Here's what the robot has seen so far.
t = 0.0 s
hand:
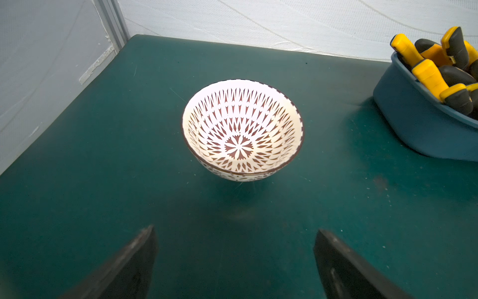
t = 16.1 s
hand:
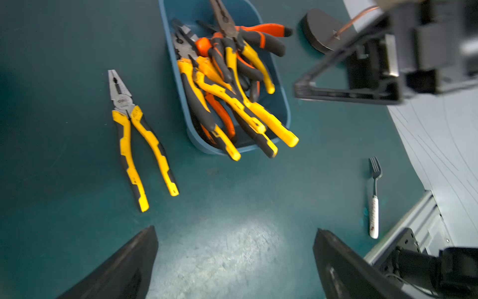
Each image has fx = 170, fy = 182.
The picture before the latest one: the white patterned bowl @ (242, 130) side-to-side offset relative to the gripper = Right by 0.8 cm
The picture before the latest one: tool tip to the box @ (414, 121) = 26.2 cm
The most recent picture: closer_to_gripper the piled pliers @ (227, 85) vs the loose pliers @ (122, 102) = The piled pliers
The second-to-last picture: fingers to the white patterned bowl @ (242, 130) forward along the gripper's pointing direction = 12.8 cm
